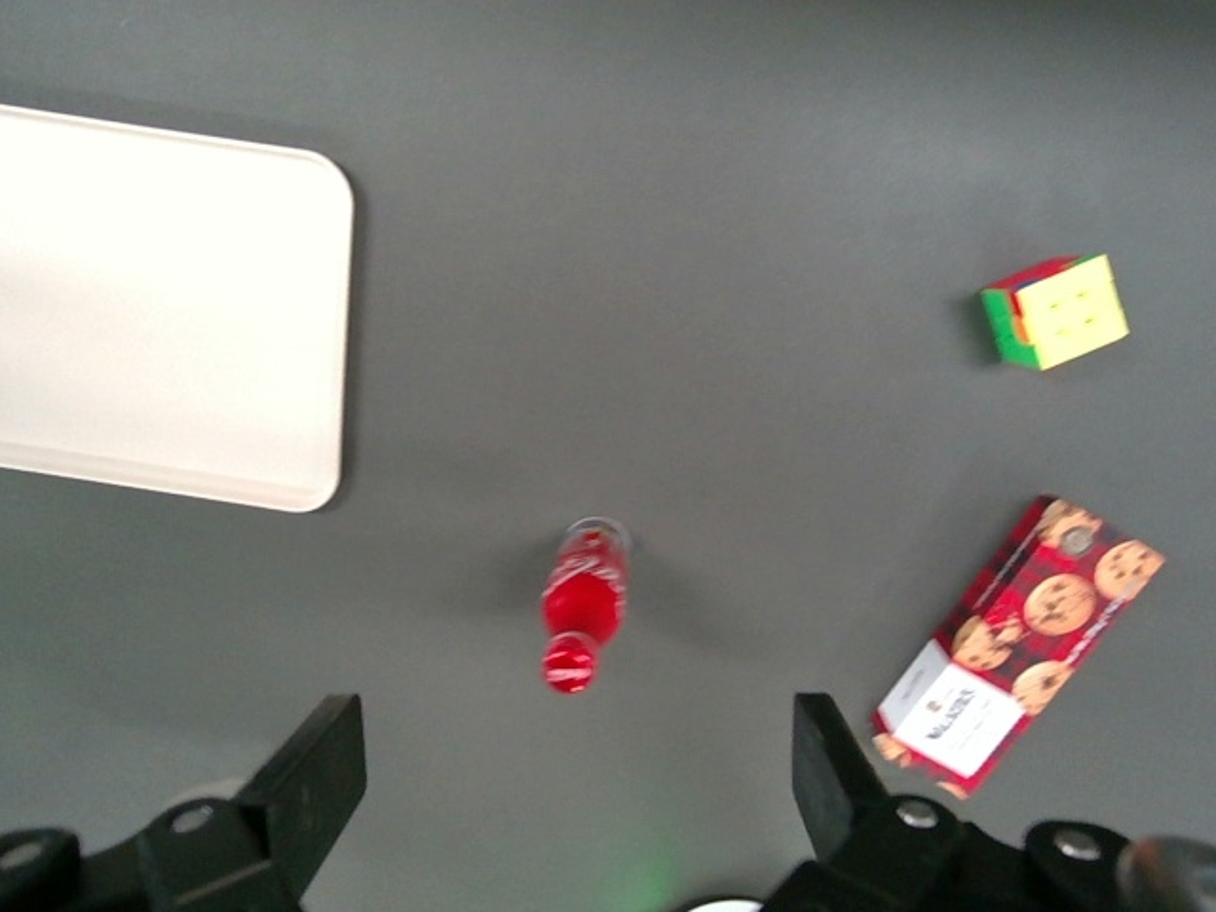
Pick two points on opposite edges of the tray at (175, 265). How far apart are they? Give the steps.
Physical size: about 26.6 cm
Edges: (159, 490), (178, 133)
Size in pixels = sqrt((178 - 159)^2 + (490 - 133)^2) = 358 px
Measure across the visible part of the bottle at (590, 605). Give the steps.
Physical size: about 5.3 cm
Edges: (541, 602), (623, 608)
Size in pixels = sqrt((623 - 541)^2 + (608 - 602)^2) = 82 px
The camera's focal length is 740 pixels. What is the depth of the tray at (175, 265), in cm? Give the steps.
Depth = focal length * physical size / size in pixels = 740 * 26.6 / 358 = 55.0 cm
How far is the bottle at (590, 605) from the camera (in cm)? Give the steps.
Depth = focal length * physical size / size in pixels = 740 * 5.3 / 82 = 47.8 cm
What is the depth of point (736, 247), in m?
0.521
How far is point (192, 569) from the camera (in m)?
0.595
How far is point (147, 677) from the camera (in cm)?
62.1
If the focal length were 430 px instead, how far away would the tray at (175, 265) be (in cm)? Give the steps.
Depth = focal length * physical size / size in pixels = 430 * 26.6 / 358 = 31.9 cm
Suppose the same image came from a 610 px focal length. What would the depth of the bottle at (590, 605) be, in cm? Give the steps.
Depth = focal length * physical size / size in pixels = 610 * 5.3 / 82 = 39.4 cm
